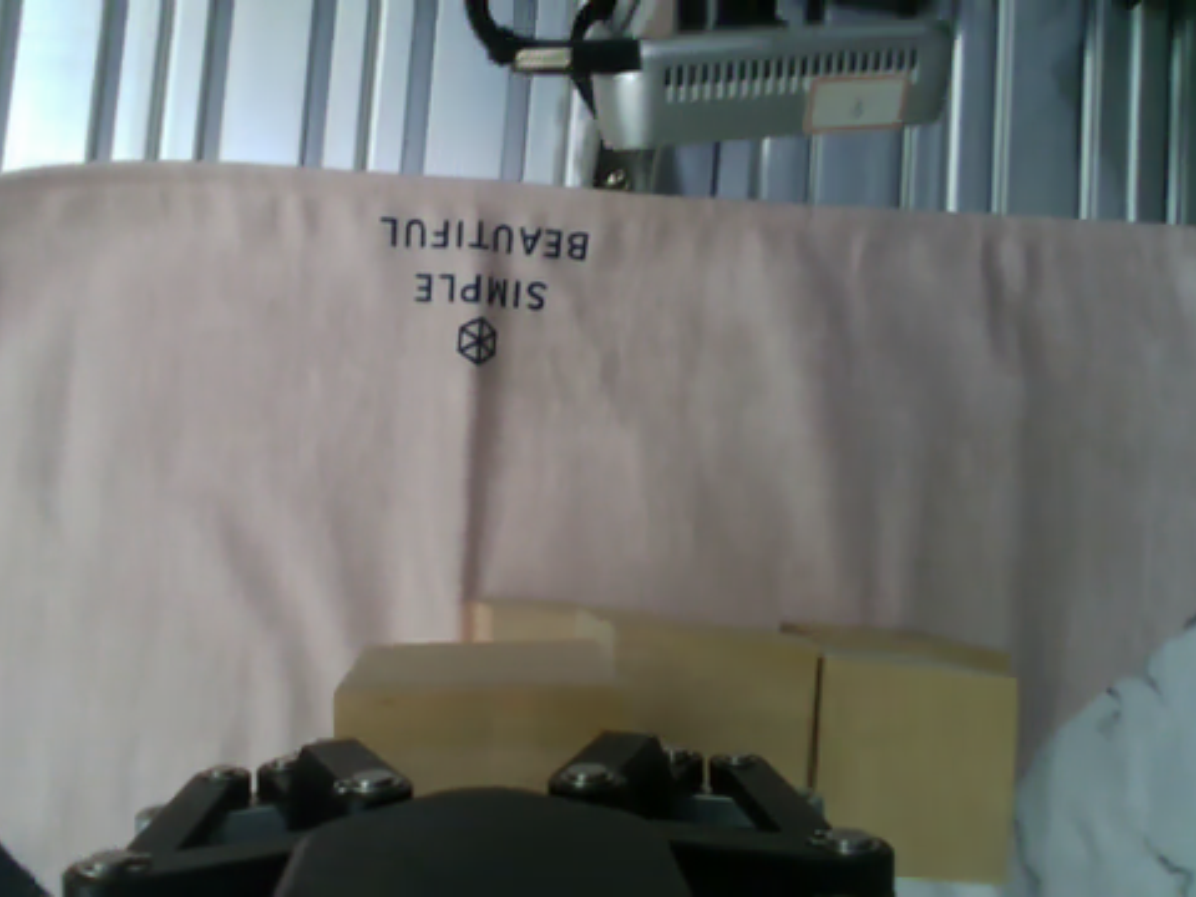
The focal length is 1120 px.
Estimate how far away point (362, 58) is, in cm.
45.2
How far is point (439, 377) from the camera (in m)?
0.439
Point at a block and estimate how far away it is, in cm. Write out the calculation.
Pixel: (918, 723)
Edge pixels: (816, 752), (1015, 760)
Span in the image = sqrt((1015 - 816)^2 + (760 - 752)^2) = 199 px
True span: about 5.9 cm
Distance = focal length * true span / span in the image = 1120 * 5.9 / 199 = 33.2 cm
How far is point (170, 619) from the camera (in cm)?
42.4
